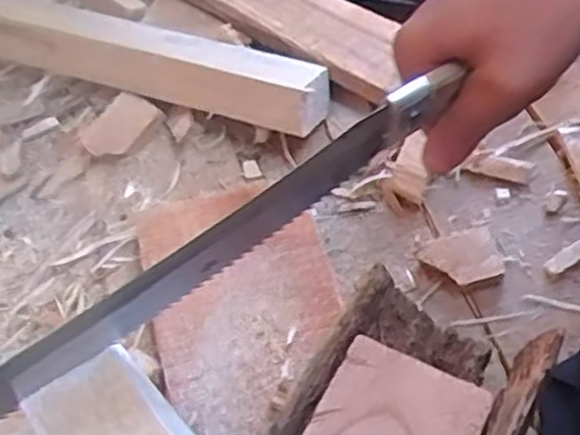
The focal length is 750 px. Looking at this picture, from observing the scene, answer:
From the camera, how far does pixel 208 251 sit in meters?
0.29

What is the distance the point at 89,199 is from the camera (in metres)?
0.46

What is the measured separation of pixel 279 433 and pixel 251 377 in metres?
0.07

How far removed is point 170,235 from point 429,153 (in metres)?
0.15

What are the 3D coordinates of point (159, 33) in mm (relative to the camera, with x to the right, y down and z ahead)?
(-83, -118, 484)

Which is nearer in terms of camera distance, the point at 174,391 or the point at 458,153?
the point at 458,153

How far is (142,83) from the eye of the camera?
46.3 centimetres

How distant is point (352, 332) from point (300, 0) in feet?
0.88

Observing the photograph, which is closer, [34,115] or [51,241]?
[51,241]

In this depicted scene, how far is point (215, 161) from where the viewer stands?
46.4cm

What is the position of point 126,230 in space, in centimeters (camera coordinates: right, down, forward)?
(-9.5, 0.7, 44.0)

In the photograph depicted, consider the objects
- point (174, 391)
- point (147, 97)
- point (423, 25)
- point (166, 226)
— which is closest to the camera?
point (423, 25)

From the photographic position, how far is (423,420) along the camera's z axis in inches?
11.06

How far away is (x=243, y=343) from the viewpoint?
14.46 inches

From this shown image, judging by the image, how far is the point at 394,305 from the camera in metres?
0.35

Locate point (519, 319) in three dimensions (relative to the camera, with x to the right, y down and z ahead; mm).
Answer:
(118, 52, 382)

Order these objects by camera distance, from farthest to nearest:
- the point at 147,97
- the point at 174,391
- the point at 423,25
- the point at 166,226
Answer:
the point at 147,97, the point at 166,226, the point at 174,391, the point at 423,25

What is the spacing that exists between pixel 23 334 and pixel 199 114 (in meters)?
0.16

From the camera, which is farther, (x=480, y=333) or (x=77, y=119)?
(x=77, y=119)

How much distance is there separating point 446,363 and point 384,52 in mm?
203

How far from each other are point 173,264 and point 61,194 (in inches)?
8.32

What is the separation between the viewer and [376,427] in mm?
282

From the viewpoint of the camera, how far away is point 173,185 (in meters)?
0.46
